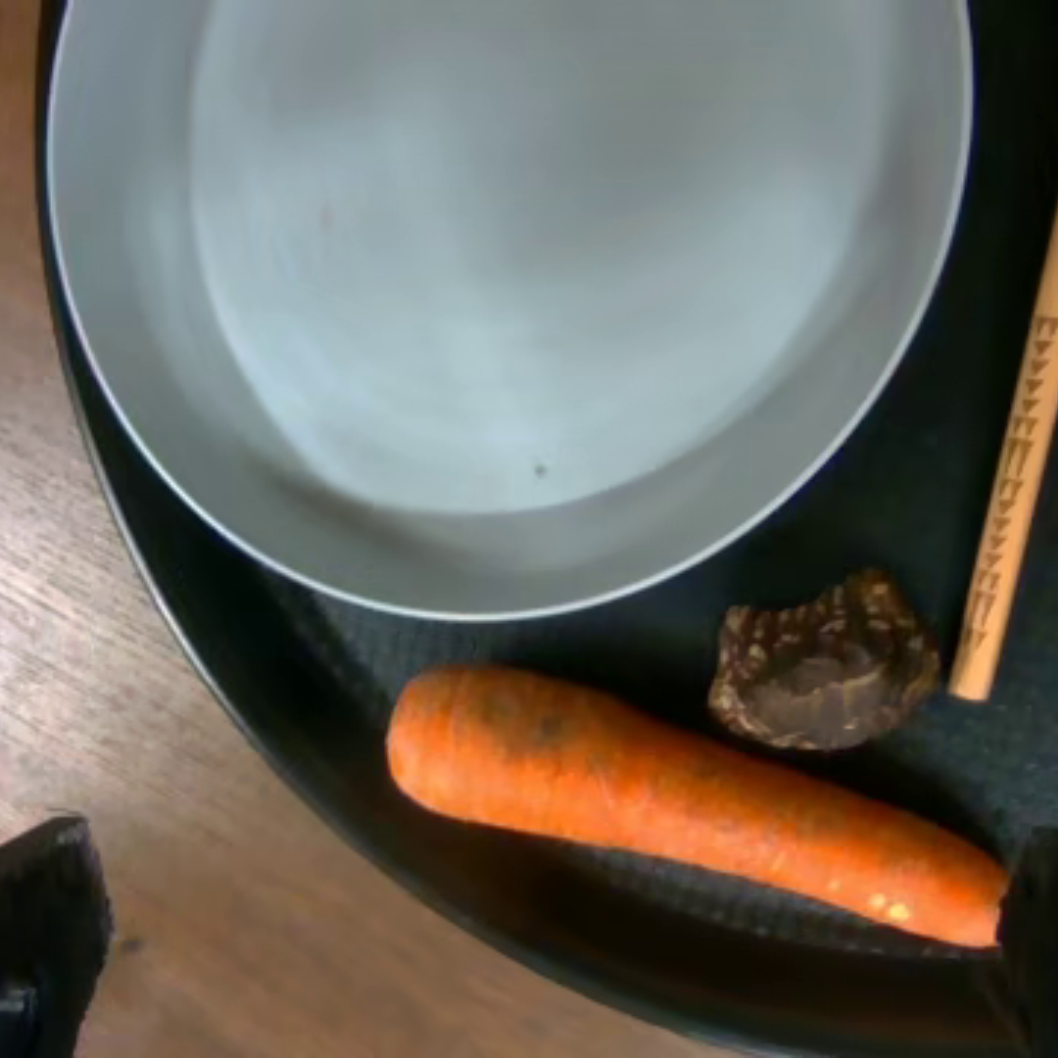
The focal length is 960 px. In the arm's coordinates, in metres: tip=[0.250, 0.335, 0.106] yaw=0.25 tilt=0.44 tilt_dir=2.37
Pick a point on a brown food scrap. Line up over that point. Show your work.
Brown food scrap: at (827, 662)
Where the gripper would land: (679, 661)
Gap right in the picture ≈ 0.029 m
Gap up in the picture ≈ 0.006 m
Picture right, in the arm's axes = (cos(yaw), sin(yaw)) = (cos(0.25), sin(0.25)) = (0.969, 0.247)
Picture up, in the arm's axes = (-sin(yaw), cos(yaw)) = (-0.247, 0.969)
Move = gap right × picture right + gap up × picture up = 0.029 × (0.969, 0.247) + 0.006 × (-0.247, 0.969) = (0.027, 0.013) m
Goal = tip + move = (0.250, 0.335) + (0.027, 0.013) = (0.277, 0.348) m
Distance to move = √(0.027² + 0.013²) = 0.030 m
Lined up before the move (within 0.02 m)? 0.030 ≥ 0.02, so no
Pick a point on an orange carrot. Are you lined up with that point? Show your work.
Orange carrot: at (524, 753)
Where the gripper would land: (679, 661)
Gap right in the picture ≈ -0.026 m
Gap up in the picture ≈ -0.014 m
Picture right, in the arm's axes = (cos(yaw), sin(yaw)) = (cos(0.25), sin(0.25)) = (0.969, 0.247)
Picture up, in the arm's axes = (-sin(yaw), cos(yaw)) = (-0.247, 0.969)
Move = gap right × picture right + gap up × picture up = -0.026 × (0.969, 0.247) + (-0.014) × (-0.247, 0.969) = (-0.022, -0.020) m
Goal = tip + move = (0.250, 0.335) + (-0.022, -0.020) = (0.228, 0.315) m
Distance to move = √((-0.022)² + (-0.020)²) = 0.030 m
Lined up (within 0.02 m)? 0.030 ≥ 0.02, so no
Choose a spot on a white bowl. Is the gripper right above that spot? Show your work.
White bowl: at (506, 248)
Where the gripper would land: (679, 661)
Gap right in the picture ≈ -0.038 m
Gap up in the picture ≈ 0.088 m
Picture right, in the arm's axes = (cos(yaw), sin(yaw)) = (cos(0.25), sin(0.25)) = (0.969, 0.247)
Picture up, in the arm's axes = (-sin(yaw), cos(yaw)) = (-0.247, 0.969)
Move = gap right × picture right + gap up × picture up = -0.038 × (0.969, 0.247) + 0.088 × (-0.247, 0.969) = (-0.059, 0.076) m
Goal = tip + move = (0.250, 0.335) + (-0.059, 0.076) = (0.191, 0.411) m
Distance to move = √((-0.059)² + 0.076²) = 0.096 m
Lined up (within 0.02 m)? 0.096 ≥ 0.02, so no
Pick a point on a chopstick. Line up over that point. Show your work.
Chopstick: at (1035, 415)
Where the gripper would land: (679, 661)
Gap right in the picture ≈ 0.066 m
Gap up in the picture ≈ 0.051 m
Picture right, in the arm's axes = (cos(yaw), sin(yaw)) = (cos(0.25), sin(0.25)) = (0.969, 0.247)
Picture up, in the arm's axes = (-sin(yaw), cos(yaw)) = (-0.247, 0.969)
Move = gap right × picture right + gap up × picture up = 0.066 × (0.969, 0.247) + 0.051 × (-0.247, 0.969) = (0.051, 0.066) m
Goal = tip + move = (0.250, 0.335) + (0.051, 0.066) = (0.301, 0.401) m
Distance to move = √(0.051² + 0.066²) = 0.083 m
Lined up before the move (within 0.02 m)? 0.083 ≥ 0.02, so no
